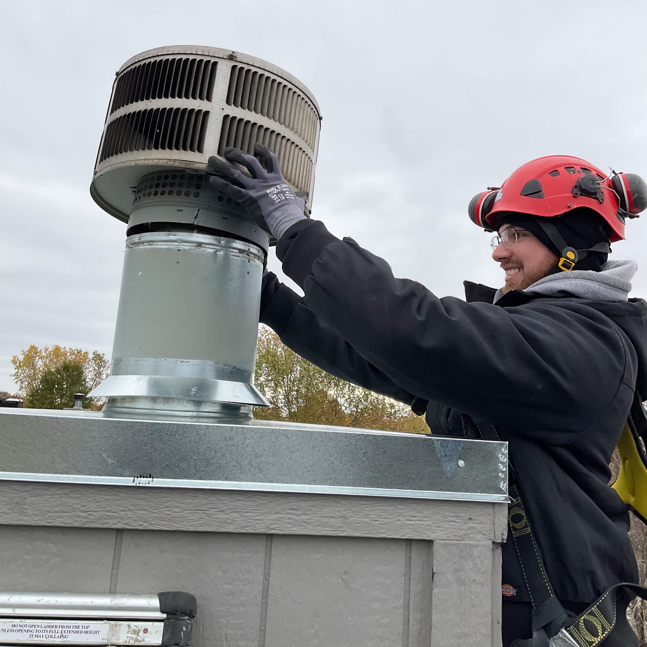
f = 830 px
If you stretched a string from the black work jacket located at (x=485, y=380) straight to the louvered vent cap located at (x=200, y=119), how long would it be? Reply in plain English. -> Straight-line distance, the black work jacket located at (x=485, y=380) to the louvered vent cap located at (x=200, y=119): 0.67 meters.
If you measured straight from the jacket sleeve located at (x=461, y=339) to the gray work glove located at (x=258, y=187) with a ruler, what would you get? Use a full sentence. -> The jacket sleeve located at (x=461, y=339) and the gray work glove located at (x=258, y=187) sit about 0.45 meters from each other.
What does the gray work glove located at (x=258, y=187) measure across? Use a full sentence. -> To fit around the gray work glove located at (x=258, y=187), the fingers should spread 0.11 meters.
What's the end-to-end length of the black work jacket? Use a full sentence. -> The true length of the black work jacket, not its pixel size, is 0.83 meters.
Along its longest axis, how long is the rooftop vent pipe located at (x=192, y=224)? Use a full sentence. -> At its longest, the rooftop vent pipe located at (x=192, y=224) measures roughly 0.66 meters.
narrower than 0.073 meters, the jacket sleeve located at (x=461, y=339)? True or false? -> False.
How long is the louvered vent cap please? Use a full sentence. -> The longest visible dimension of the louvered vent cap is 0.39 meters.
